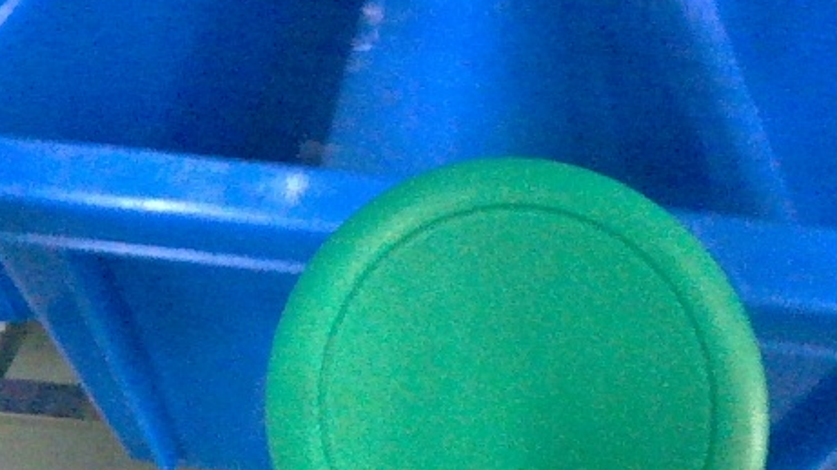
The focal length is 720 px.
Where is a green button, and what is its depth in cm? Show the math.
Pixel: (518, 407)
Edges: (265, 411), (767, 411)
Apparent size = 767 - 265 = 502 px
Real size: about 4.5 cm
Depth = focal length * real size / apparent size = 720 * 4.5 / 502 = 6.5 cm
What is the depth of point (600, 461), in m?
0.062
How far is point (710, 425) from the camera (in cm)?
6.2
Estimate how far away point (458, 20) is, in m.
0.511
